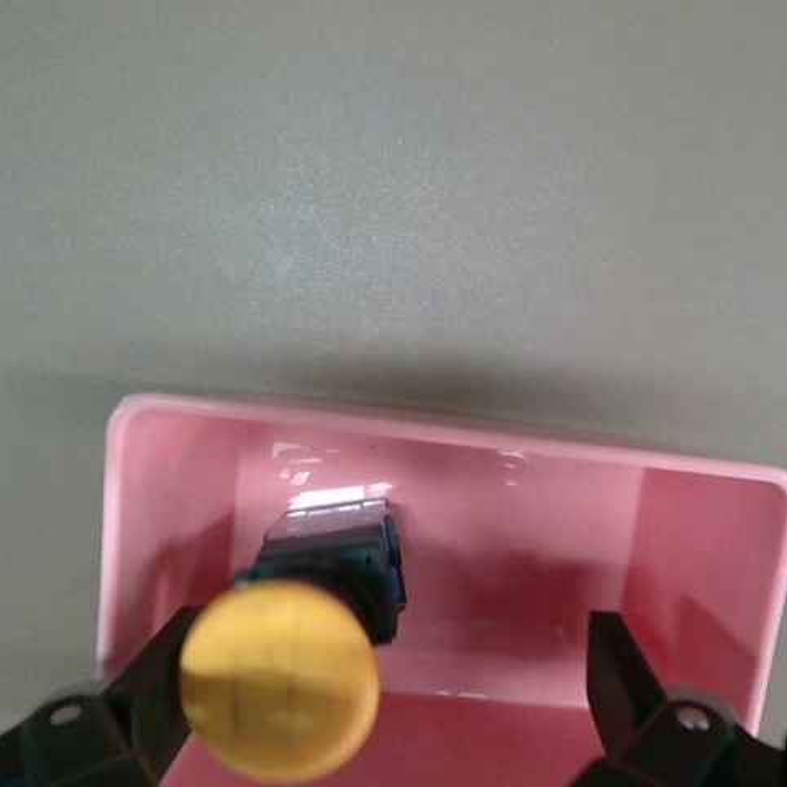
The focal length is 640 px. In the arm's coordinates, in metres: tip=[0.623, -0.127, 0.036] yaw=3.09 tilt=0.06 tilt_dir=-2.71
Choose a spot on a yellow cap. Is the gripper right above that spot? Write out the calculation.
Yellow cap: at (277, 663)
Going straight down, the gripper lands at: (406, 591)
Error right in the image: about -0.023 m
Error up in the image: about 0.016 m, ignoring height (the point only appears below the landing spot because of the viewpoint)
Image right, in the arm's axes = (cos(yaw), sin(yaw)) = (cos(3.09), sin(3.09)) = (-0.999, 0.052)
Image up, in the arm's axes = (-sin(yaw), cos(yaw)) = (-0.052, -0.999)
Move = error right * image right + error up * image up = -0.023 * (-0.999, 0.052) + 0.016 * (-0.052, -0.999) = (0.022, -0.017) m
Target = tip + move = (0.623, -0.127) + (0.022, -0.017) = (0.645, -0.144) m
Distance to move = sqrt(0.022^2 + (-0.017)^2) = 0.028 m
Lined up (within 0.02 m)? 0.028 >= 0.02, so no
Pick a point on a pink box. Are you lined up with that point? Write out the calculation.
Pink box: at (533, 528)
Going straight down, the gripper lands at: (406, 591)
Error right in the image: about 0.041 m
Error up in the image: about 0.013 m
Image right, in the arm's axes = (cos(yaw), sin(yaw)) = (cos(3.09), sin(3.09)) = (-0.999, 0.052)
Image up, in the arm's axes = (-sin(yaw), cos(yaw)) = (-0.052, -0.999)
Move = error right * image right + error up * image up = 0.041 * (-0.999, 0.052) + 0.013 * (-0.052, -0.999) = (-0.042, -0.011) m
Target = tip + move = (0.623, -0.127) + (-0.042, -0.011) = (0.581, -0.138) m
Distance to move = sqrt((-0.042)^2 + (-0.011)^2) = 0.043 m
Lined up (within 0.02 m)? 0.043 >= 0.02, so no
